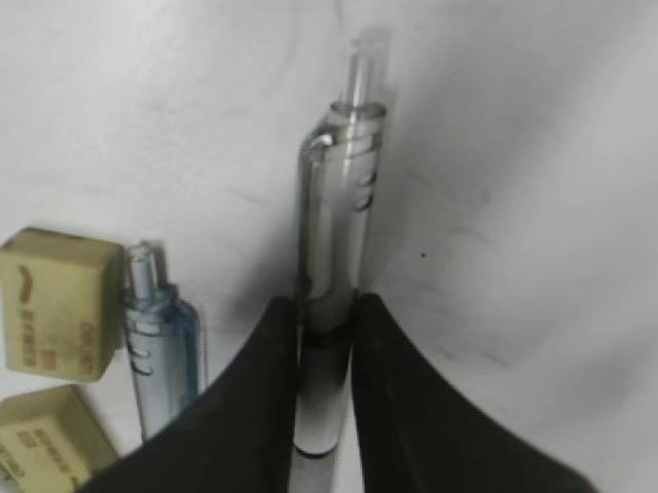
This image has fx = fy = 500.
Q: Pixel column 472, row 460 is how far from the grey pen near column 334, row 225?
A: Straight-line distance, the grey pen near column 334, row 225 to pixel column 472, row 460: 0.053 meters.
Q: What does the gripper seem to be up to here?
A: Grasping a slim, pen-like object
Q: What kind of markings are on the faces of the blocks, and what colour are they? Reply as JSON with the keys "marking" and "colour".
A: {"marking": "small printed marks", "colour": "brown"}
Q: Tell me how far into the scene pixel column 599, row 229 sits, measured from the camera.
A: The camera is separated from pixel column 599, row 229 by 0.114 meters.
Q: What distance is the grey pen near column 334, row 225 from the camera at?
A: The grey pen near column 334, row 225 sits 0.102 meters from the camera.
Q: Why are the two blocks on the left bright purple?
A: They aren't purple; both blocks are a yellowish tan.
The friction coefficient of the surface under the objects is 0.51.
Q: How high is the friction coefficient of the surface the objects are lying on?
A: The surface has a friction coefficient of 0.51.
Q: Which of pixel column 489, row 465 or pixel column 376, row 302 is the shorter distance from the camera?
A: Between pixel column 489, row 465 and pixel column 376, row 302, the one that comes first in depth is pixel column 489, row 465.
